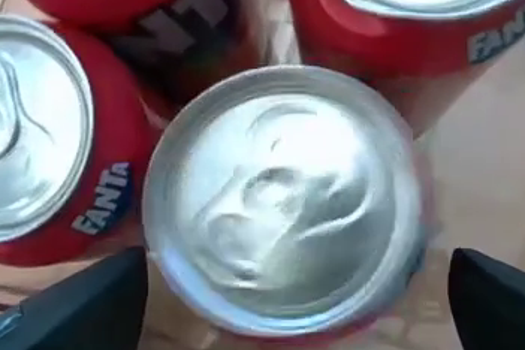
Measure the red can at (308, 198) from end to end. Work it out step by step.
Real size ≈ 5.7 cm
Endpoints: (142, 219), (419, 185)
Size in pixels = √((419 − 142)² + (219 − 185)²) = 279 px
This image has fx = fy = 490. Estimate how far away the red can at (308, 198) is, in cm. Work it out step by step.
Distance = focal length × real size / size in pixels = 490 × 5.7 / 279 = 10.0 cm
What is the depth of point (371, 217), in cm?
9.2
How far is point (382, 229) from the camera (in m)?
0.09
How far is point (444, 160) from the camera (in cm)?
21.3
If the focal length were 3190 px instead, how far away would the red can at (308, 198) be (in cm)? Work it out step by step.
Distance = focal length × real size / size in pixels = 3190 × 5.7 / 279 = 65.2 cm
